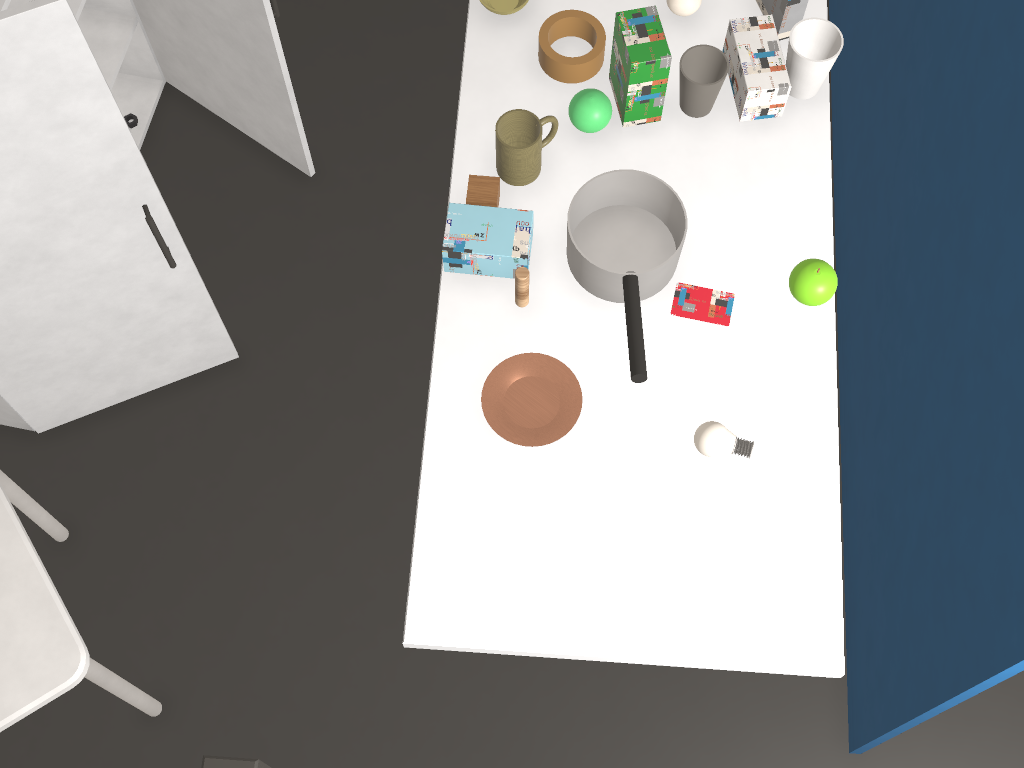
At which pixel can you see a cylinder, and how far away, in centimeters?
(522, 287), 184.3 centimeters

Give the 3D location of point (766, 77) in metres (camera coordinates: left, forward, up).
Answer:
(-0.381, 1.961, 0.459)

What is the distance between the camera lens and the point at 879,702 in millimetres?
2107

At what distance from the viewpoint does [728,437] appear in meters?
1.779

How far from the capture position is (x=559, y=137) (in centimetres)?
201.4

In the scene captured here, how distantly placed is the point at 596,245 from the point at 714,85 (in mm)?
294

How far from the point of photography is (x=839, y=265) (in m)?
2.620

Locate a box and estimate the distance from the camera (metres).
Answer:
[487, 240], 1.869 metres

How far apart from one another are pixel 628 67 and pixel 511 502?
2.136 ft

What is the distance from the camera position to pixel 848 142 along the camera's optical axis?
2.610 m

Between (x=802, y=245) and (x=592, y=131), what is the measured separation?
1.178ft

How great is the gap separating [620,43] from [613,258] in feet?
1.030

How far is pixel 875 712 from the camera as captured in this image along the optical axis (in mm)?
2127

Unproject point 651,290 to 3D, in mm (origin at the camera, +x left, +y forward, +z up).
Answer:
(-201, 1886, 135)

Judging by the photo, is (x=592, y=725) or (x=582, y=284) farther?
(x=592, y=725)

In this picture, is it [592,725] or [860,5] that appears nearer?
[592,725]

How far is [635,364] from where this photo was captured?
1.735 m

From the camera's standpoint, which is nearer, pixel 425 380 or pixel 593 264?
pixel 593 264

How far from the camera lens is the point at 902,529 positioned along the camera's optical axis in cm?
203.7
